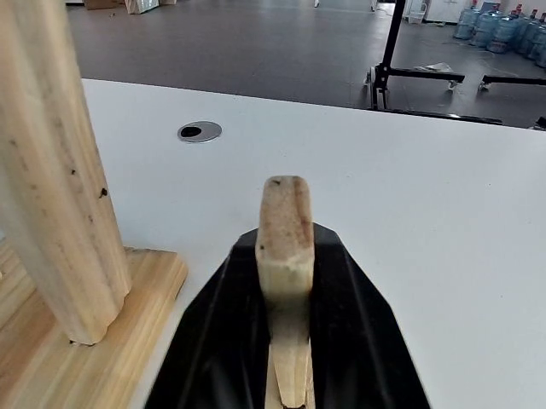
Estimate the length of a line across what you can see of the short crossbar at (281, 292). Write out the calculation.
Real size ≈ 1.2 cm
Edges: (262, 292), (310, 292)
Apparent size = 310 - 262 = 48 px
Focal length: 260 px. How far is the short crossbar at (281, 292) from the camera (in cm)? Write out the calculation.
Distance = focal length × real size / apparent size = 260 × 1.2 / 48 = 6.5 cm
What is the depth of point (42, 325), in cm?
14.6
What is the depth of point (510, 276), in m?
0.192
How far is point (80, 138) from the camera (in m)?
0.092
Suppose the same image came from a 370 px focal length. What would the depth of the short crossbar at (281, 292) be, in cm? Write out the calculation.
Distance = focal length × real size / apparent size = 370 × 1.2 / 48 = 9.2 cm
